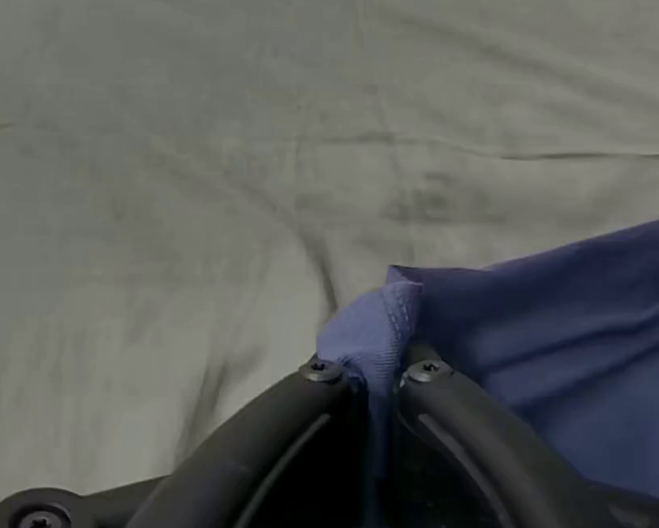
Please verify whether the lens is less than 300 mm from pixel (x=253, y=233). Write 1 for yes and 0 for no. 1
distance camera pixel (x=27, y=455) 167 mm
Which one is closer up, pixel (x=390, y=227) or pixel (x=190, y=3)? Pixel (x=390, y=227)
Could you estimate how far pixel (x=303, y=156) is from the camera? 225 mm
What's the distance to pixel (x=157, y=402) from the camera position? 181 mm
